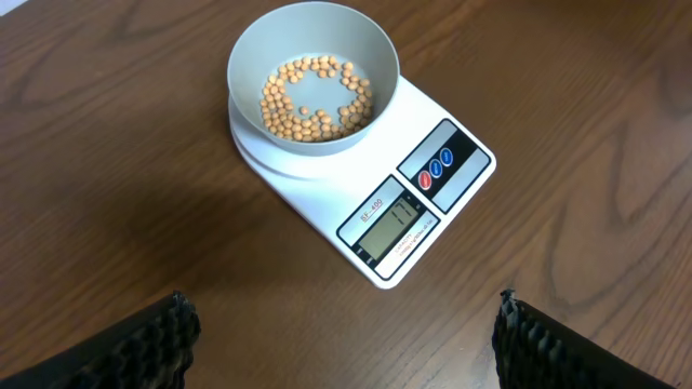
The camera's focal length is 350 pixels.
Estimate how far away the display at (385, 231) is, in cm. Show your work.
True size ≈ 5.2 cm
Endpoints: (367, 251), (410, 204)
Size in pixels = √((410 − 367)² + (251 − 204)²) = 64 px
Depth = focal length × true size / size in pixels = 350 × 5.2 / 64 = 28.4 cm
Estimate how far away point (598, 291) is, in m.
0.28
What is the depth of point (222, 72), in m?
0.34
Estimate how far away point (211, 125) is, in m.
0.32
